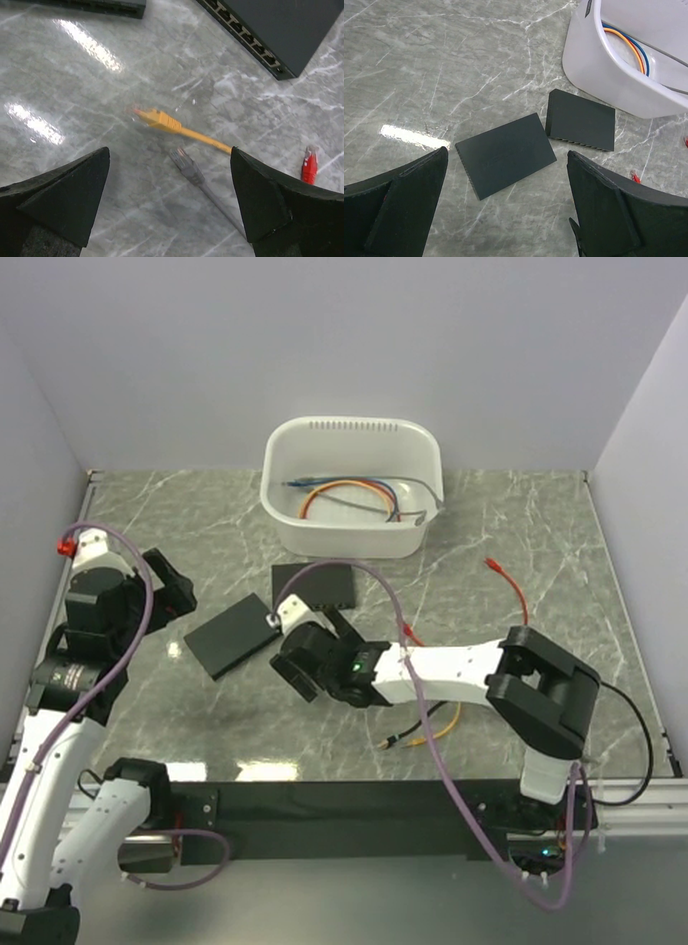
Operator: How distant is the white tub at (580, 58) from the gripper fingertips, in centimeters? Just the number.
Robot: 32.1
